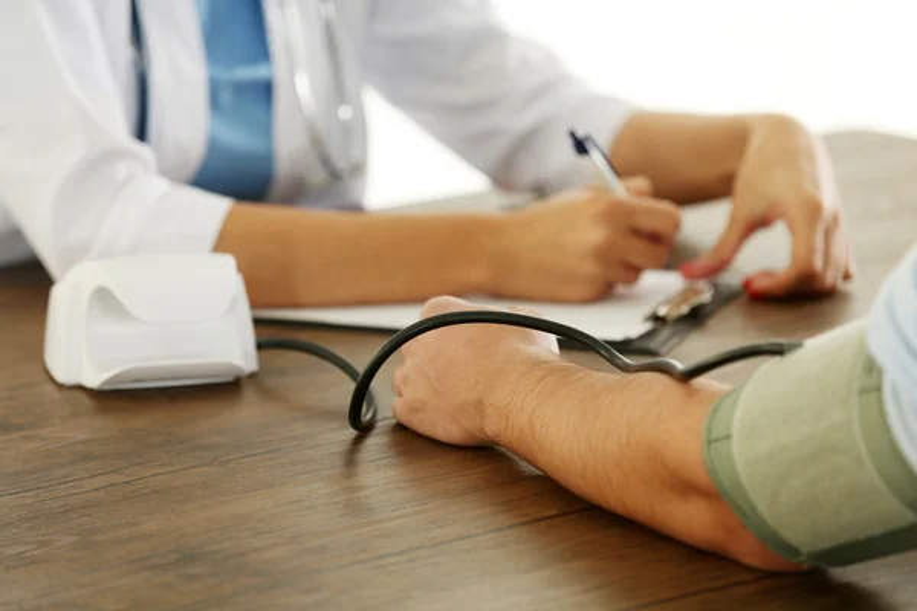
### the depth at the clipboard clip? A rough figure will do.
109 cm.

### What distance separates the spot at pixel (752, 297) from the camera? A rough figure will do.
113 cm.

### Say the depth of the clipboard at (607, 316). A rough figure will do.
108 cm.

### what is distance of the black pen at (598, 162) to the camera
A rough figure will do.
120 cm.

